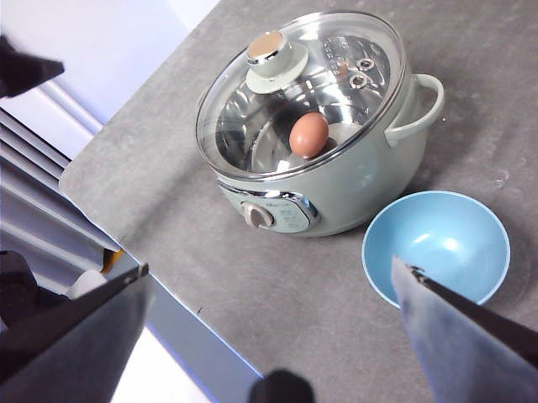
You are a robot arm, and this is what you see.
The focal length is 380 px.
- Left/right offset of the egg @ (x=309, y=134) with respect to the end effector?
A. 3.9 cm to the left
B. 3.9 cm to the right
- B.
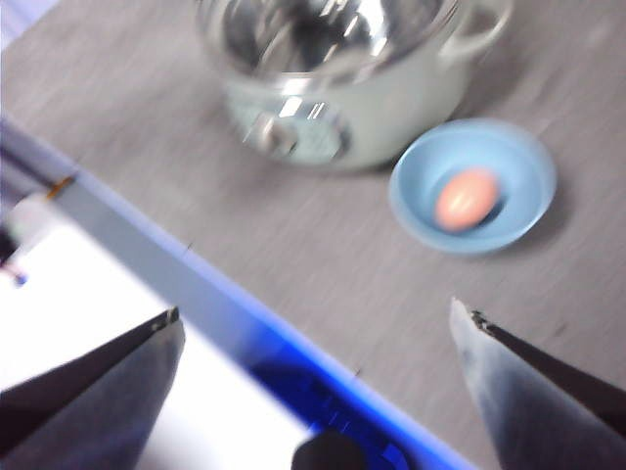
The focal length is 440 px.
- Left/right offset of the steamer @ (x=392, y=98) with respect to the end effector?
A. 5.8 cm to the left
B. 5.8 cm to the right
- B.
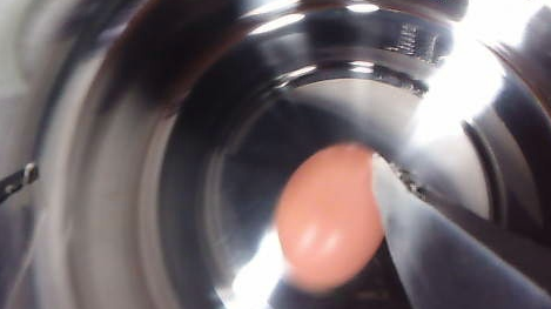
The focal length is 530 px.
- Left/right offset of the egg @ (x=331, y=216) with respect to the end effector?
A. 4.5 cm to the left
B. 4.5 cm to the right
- B.
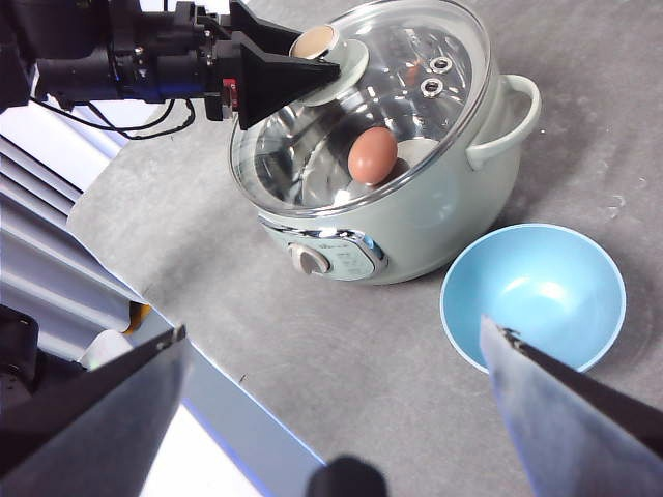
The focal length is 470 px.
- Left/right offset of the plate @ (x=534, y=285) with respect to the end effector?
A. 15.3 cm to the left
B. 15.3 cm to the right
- B.
